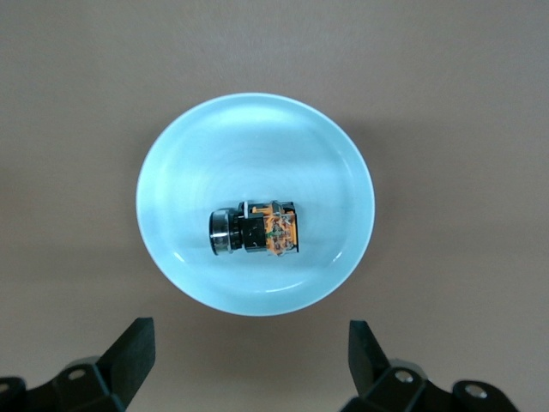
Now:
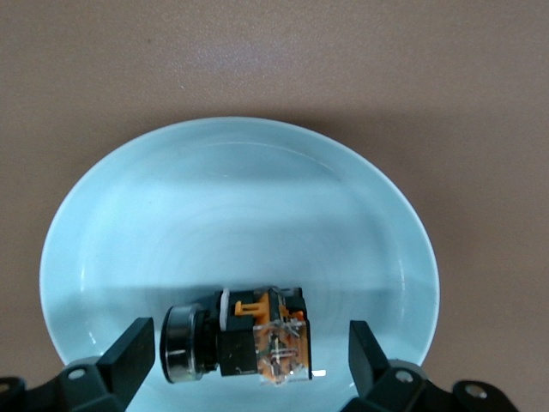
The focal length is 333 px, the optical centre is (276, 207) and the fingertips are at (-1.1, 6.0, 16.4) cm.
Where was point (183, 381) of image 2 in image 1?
[223, 254]
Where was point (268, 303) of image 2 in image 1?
[272, 207]
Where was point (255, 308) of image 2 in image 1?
[264, 210]
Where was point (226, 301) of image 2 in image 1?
[246, 205]
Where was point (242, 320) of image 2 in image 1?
[257, 214]
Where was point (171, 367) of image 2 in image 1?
[217, 244]
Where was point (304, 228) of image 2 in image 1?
[294, 163]
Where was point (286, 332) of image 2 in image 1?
[282, 220]
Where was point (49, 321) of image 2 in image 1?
[140, 221]
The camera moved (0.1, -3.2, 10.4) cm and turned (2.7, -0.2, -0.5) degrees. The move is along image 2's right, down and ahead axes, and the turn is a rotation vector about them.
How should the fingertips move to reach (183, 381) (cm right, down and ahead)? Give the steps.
In image 1: (223, 254)
Lens distortion: small
With the camera's turn undone = (223, 254) rotated by (-2.7, 0.2, 0.5) degrees = (223, 270)
Shift in y = 270 − 381 = -111 px
Pixels from centre = 270 − 207 = 63 px
Depth = (focal length × move down − pixels from centre × move ahead) ÷ shift = (333 × (-3.2) − 63 × 10.4) ÷ (-111) = (-1065.6 − 655.2) ÷ (-111) = -1720.8 ÷ (-111) = 15.5 cm
Right of the camera = (x − centre x) × depth ÷ focal length = (183 − 276) × 15.5 ÷ 333 = -4.3 cm
Down from the camera = (y − centre y) × depth ÷ focal length = (381 − 207) × 15.5 ÷ 333 = 8.1 cm
From the fingertips = (right, down, depth) − fingertips = (-4.3, 8.1, 15.5) − (-1.1, 6.0, 16.4) = (-3.2, 2.1, -0.9) cm
Between the fingers? no
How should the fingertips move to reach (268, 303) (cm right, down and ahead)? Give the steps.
In image 1: (272, 207)
Lens distortion: small
With the camera's turn undone = (272, 207) rotated by (-2.7, 0.2, 0.5) degrees = (273, 223)
Shift in y = 223 − 303 = -80 px
Pixels from centre = 223 − 207 = 16 px
Depth = (focal length × move down − pixels from centre × move ahead) ÷ shift = (333 × (-3.2) − 16 × 10.4) ÷ (-80) = (-1065.6 − 166.4) ÷ (-80) = -1232 ÷ (-80) = 15.4 cm
Right of the camera = (x − centre x) × depth ÷ focal length = (268 − 276) × 15.4 ÷ 333 = -0.4 cm
Down from the camera = (y − centre y) × depth ÷ focal length = (303 − 207) × 15.4 ÷ 333 = 4.4 cm
From the fingertips = (right, down, depth) − fingertips = (-0.4, 4.4, 15.4) − (-1.1, 6.0, 16.4) = (0.7, -1.6, -1.0) cm
Between the fingers? maybe
